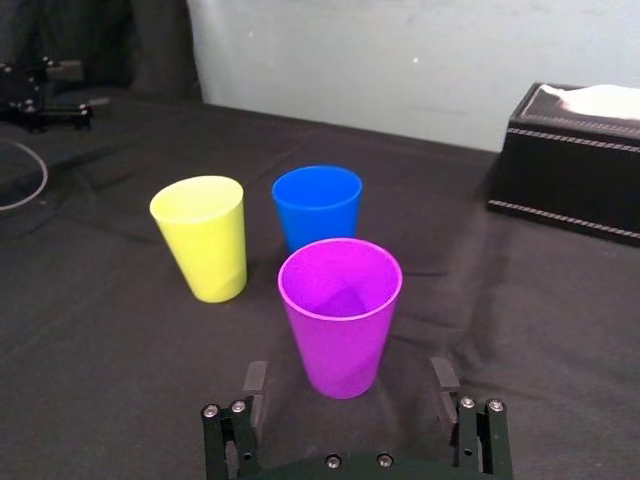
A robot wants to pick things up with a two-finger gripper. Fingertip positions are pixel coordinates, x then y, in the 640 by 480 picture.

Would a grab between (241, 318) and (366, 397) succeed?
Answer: No

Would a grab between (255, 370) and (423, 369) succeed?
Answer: No

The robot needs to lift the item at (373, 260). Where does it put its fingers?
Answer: [[265, 313], [415, 312]]

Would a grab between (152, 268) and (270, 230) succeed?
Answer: Yes

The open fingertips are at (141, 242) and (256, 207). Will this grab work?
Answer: Yes

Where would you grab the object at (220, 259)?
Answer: [[146, 246], [261, 218]]

